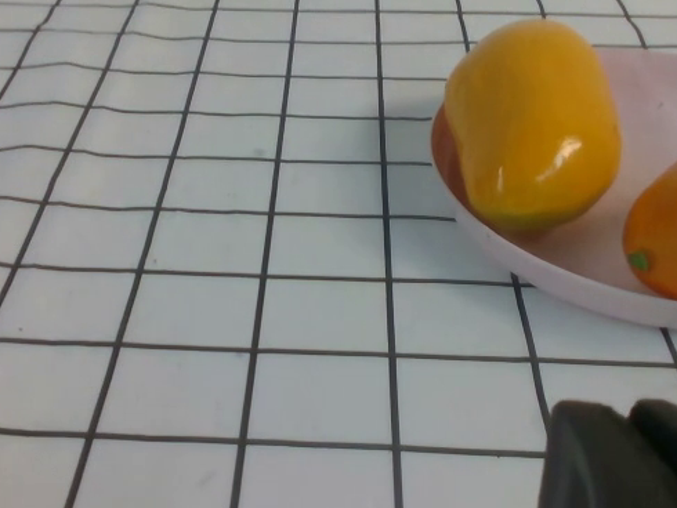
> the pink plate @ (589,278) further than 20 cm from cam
yep
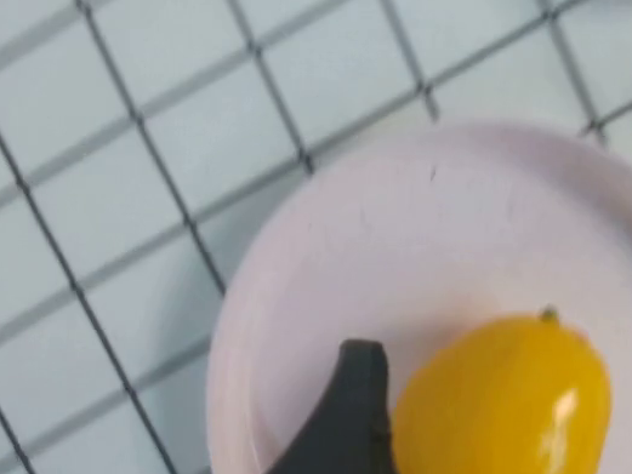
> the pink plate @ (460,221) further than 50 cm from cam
nope
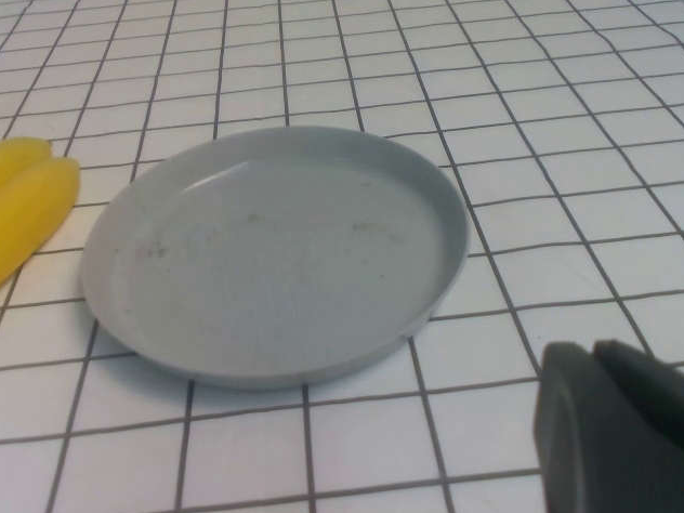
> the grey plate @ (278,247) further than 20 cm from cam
yep
